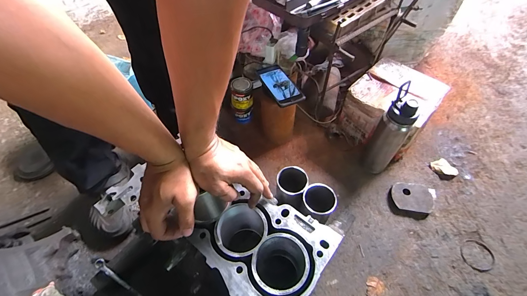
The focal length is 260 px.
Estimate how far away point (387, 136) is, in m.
0.684
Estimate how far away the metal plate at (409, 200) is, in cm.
74.5
